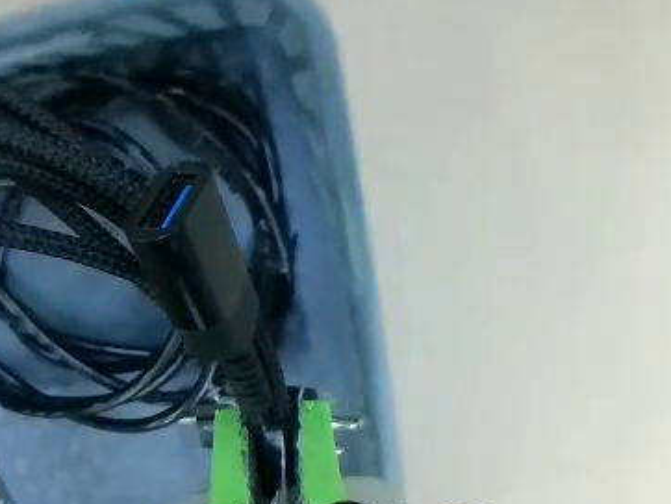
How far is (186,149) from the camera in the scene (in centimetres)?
28.1

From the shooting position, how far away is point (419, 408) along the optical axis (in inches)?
13.35

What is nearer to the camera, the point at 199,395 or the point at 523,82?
the point at 523,82

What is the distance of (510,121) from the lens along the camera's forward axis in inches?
11.62

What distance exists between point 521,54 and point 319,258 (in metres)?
0.131

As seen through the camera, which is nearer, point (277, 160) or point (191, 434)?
point (277, 160)

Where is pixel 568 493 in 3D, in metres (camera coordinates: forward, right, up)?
(0.366, 0.140, -0.141)

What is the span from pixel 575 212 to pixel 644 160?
1.74 inches

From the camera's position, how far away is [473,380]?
1.102 ft

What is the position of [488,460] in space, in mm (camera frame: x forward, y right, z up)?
(353, 85, -114)

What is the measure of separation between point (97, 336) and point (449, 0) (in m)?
0.226

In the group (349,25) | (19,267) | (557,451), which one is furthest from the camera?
(557,451)

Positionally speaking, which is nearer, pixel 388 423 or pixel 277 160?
pixel 388 423

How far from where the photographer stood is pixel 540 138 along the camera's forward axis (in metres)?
0.298

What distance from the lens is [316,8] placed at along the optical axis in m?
0.155

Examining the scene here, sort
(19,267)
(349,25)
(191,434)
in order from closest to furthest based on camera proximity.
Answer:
(349,25) → (19,267) → (191,434)

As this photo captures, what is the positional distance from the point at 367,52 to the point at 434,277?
108 mm

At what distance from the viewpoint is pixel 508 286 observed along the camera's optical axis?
321mm

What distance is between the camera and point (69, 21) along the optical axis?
6.08 inches

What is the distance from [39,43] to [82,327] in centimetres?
17.7

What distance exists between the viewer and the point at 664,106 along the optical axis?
0.297m

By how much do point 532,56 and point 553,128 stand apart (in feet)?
0.114

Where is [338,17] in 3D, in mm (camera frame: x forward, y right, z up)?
(276, 2, 100)
